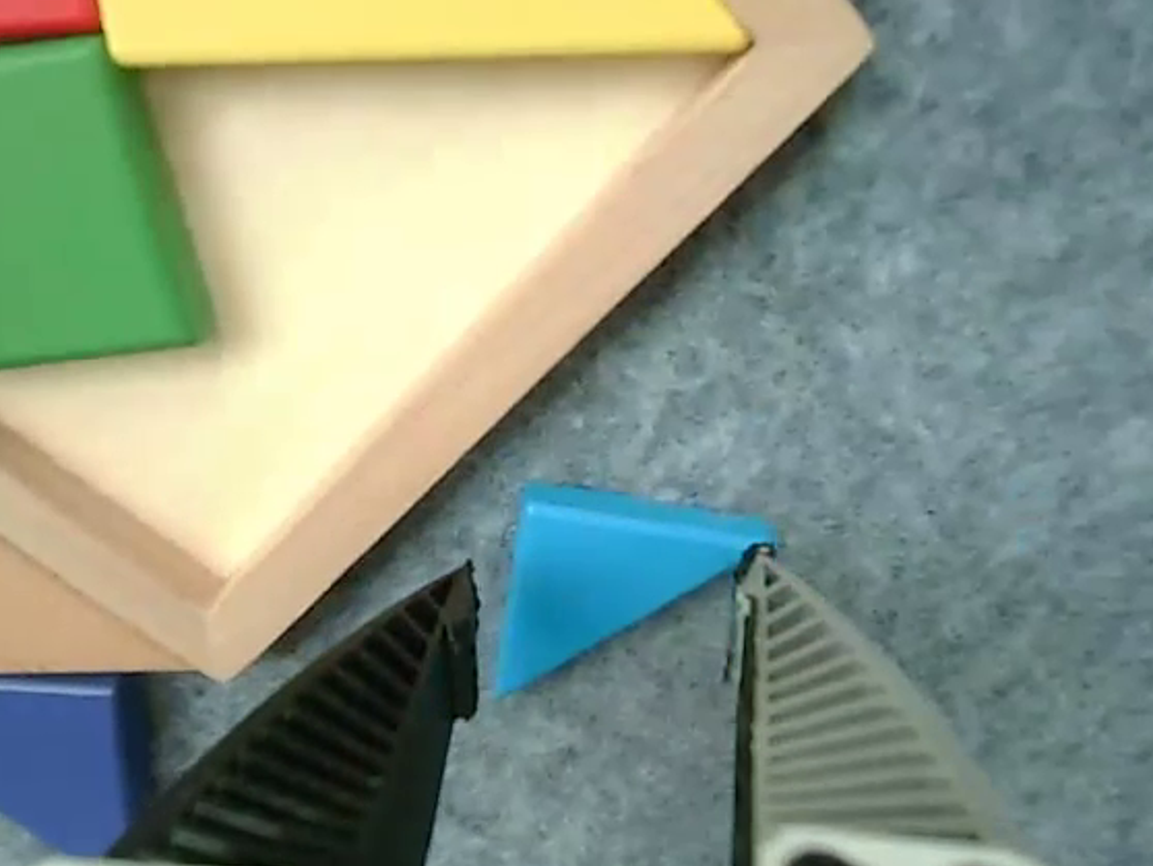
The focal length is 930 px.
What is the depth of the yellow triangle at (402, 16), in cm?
9.7
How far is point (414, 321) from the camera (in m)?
0.121
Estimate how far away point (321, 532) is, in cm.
12.8
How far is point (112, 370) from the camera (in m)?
0.125
